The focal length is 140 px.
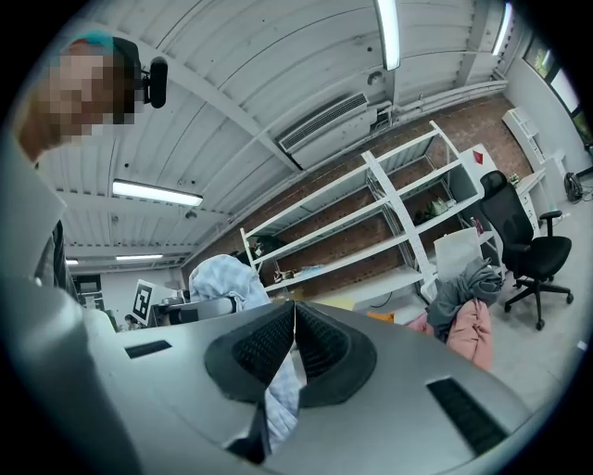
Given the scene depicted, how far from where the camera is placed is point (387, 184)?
1258 millimetres

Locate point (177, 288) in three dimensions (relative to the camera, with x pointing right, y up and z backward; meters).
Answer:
(-4.613, -2.049, -4.201)

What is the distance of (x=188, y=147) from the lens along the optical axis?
1291mm

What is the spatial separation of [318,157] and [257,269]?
78.61 inches

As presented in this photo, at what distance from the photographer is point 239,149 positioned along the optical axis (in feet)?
5.570

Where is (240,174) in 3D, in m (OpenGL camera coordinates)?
(-0.985, 1.036, -2.210)

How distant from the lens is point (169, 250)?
3.366 m

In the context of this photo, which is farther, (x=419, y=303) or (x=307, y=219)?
(x=307, y=219)

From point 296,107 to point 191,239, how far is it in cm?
428.8

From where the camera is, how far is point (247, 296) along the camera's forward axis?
16.3 cm

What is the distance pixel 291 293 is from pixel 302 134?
208.8cm

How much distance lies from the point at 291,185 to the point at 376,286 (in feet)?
6.861

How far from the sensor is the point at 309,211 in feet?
6.881

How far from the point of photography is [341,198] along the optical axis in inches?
80.85

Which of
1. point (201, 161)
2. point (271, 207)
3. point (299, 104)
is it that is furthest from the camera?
point (271, 207)

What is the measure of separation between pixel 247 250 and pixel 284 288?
0.952 metres

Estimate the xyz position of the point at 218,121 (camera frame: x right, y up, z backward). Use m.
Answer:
(-0.893, 1.282, -1.188)

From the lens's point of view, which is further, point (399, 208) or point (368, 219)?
point (368, 219)

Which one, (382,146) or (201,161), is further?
(382,146)

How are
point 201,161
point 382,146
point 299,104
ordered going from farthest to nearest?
1. point 382,146
2. point 201,161
3. point 299,104

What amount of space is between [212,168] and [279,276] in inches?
75.25

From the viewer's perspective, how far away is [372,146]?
6.229 ft

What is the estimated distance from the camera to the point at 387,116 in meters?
1.494
